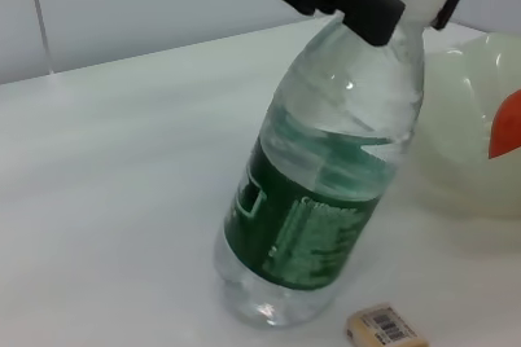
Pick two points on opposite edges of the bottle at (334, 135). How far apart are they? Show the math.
Actual size ≈ 5.8 cm
Edge pixels: (271, 104), (397, 167)
Size in pixels = sqrt((397 - 271)^2 + (167 - 104)^2) = 141 px
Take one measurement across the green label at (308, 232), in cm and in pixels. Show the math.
Actual size ≈ 5.5 cm
Edge pixels: (236, 197), (349, 252)
Size in pixels = sqrt((349 - 236)^2 + (252 - 197)^2) = 126 px
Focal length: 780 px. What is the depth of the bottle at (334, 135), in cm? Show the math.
Distance = focal length * actual size / size in pixels = 780 * 5.8 / 141 = 32.1 cm
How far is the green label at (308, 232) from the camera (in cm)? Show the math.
Distance = focal length * actual size / size in pixels = 780 * 5.5 / 126 = 34.0 cm
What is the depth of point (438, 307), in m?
0.369
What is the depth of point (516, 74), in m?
0.562
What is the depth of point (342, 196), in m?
0.321
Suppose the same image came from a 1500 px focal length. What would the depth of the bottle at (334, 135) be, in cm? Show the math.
Distance = focal length * actual size / size in pixels = 1500 * 5.8 / 141 = 61.7 cm
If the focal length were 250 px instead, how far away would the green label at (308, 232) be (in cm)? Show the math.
Distance = focal length * actual size / size in pixels = 250 * 5.5 / 126 = 10.9 cm
